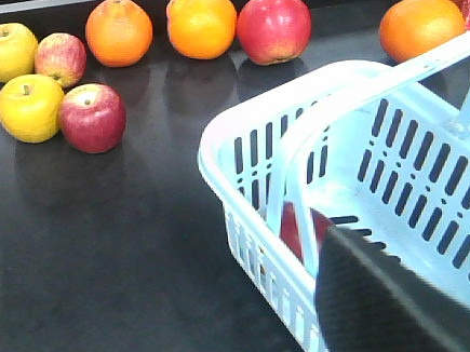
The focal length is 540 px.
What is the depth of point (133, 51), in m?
0.707
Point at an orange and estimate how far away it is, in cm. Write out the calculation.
Pixel: (202, 16)
Edge pixels: (168, 24), (235, 24)
Size in the image = 235 − 168 = 67 px
Real size ≈ 8.7 cm
Depth = focal length × real size / size in the image = 540 × 8.7 / 67 = 70.1 cm
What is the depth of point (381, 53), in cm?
70.9
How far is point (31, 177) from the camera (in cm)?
60.7
